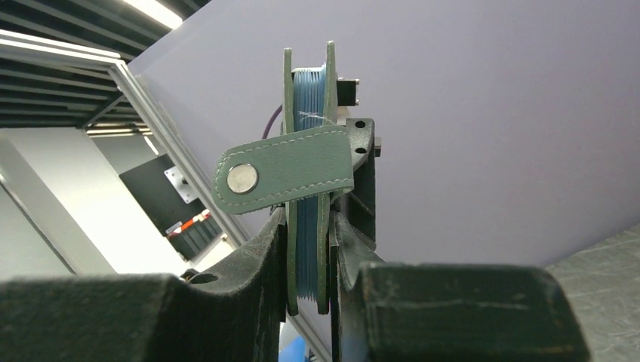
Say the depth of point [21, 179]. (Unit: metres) 2.33m from the camera.
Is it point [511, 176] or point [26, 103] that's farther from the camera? Point [26, 103] is farther.
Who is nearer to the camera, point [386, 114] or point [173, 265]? point [386, 114]
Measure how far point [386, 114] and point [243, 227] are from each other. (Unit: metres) 0.43m or so.
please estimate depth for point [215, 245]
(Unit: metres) 2.90m.
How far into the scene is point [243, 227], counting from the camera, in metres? About 0.80m from the camera.
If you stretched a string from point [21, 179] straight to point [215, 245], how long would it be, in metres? It comes to 1.46m.
